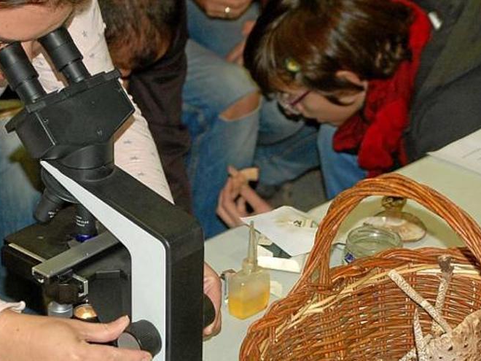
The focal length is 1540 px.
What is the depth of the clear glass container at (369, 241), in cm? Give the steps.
Opposite edges: (343, 254), (400, 237)
Real span ≈ 7.4 cm
Span in pixels = √((400 - 343)² + (254 - 237)²) = 59 px
Depth = focal length × real span / span in pixels = 1540 × 7.4 / 59 = 193.2 cm
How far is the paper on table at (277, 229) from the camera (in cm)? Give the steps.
Opposite edges: (257, 214), (309, 252)
Real span ≈ 8.4 cm
Span in pixels = √((309 - 257)² + (252 - 214)²) = 64 px
Depth = focal length × real span / span in pixels = 1540 × 8.4 / 64 = 202.1 cm
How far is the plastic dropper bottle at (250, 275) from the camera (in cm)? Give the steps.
Opposite edges: (251, 222), (249, 318)
Real span ≈ 11.5 cm
Span in pixels = √((251 - 249)² + (318 - 222)²) = 96 px
Depth = focal length × real span / span in pixels = 1540 × 11.5 / 96 = 184.5 cm
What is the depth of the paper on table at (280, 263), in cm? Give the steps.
Opposite edges: (257, 253), (300, 271)
Real span ≈ 6.0 cm
Span in pixels = √((300 - 257)² + (271 - 253)²) = 47 px
Depth = focal length × real span / span in pixels = 1540 × 6.0 / 47 = 196.6 cm
